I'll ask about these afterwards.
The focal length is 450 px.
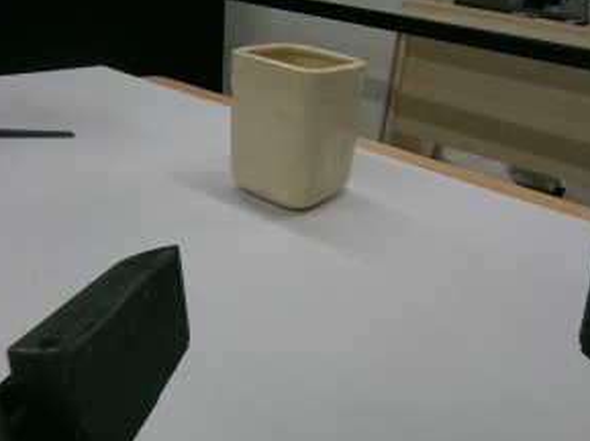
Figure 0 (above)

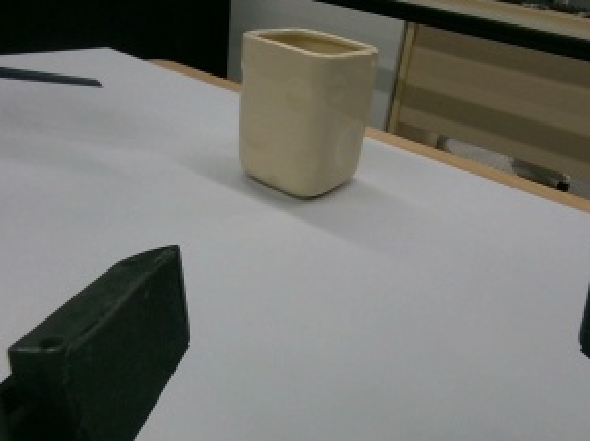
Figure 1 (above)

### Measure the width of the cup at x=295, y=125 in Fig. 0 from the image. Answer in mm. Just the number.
96

